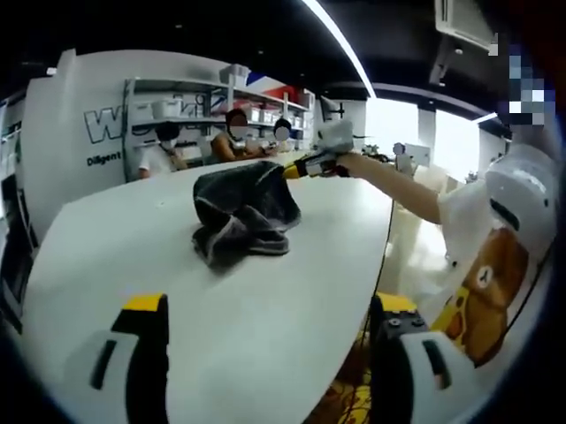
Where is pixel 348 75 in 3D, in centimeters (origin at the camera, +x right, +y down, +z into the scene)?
(210.6, -421.2, 431.6)

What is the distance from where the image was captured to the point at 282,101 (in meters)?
3.917

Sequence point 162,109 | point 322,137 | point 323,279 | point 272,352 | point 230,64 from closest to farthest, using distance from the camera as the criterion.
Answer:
point 272,352 < point 323,279 < point 322,137 < point 162,109 < point 230,64

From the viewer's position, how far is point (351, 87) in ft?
16.643

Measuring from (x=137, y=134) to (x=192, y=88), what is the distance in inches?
44.69

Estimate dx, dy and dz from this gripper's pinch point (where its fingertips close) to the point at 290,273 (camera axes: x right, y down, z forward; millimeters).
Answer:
(20, 50, 167)

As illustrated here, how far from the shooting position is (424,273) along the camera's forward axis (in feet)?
4.671

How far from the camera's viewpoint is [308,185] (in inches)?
34.35

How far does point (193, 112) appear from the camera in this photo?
8.284ft

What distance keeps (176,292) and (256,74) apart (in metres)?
4.785

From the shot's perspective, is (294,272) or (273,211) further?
(273,211)

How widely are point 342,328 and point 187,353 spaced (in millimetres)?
187

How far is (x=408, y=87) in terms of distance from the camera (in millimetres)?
3686

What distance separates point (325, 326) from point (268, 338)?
2.79 inches

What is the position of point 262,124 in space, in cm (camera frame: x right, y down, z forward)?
(-36.9, -182.0, 359.0)

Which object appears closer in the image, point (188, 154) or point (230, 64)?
point (188, 154)

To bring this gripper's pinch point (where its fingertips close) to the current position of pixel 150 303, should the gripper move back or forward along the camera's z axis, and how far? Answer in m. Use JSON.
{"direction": "back", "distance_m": 0.039}

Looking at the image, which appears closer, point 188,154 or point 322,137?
point 322,137

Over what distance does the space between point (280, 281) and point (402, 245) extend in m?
2.333

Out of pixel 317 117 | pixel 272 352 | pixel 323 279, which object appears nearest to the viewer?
pixel 272 352

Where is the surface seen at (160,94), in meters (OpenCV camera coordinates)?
(-1.793, -1.771, 1.941)

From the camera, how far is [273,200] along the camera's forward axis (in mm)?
424

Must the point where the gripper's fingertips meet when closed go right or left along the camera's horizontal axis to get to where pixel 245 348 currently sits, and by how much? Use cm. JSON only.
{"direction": "left", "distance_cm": 3.5}

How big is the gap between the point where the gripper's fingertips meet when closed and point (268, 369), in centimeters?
11.2

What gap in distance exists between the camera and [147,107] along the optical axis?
1.723 m

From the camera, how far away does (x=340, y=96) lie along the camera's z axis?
5443 mm

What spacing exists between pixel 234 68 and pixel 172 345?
12.326 ft
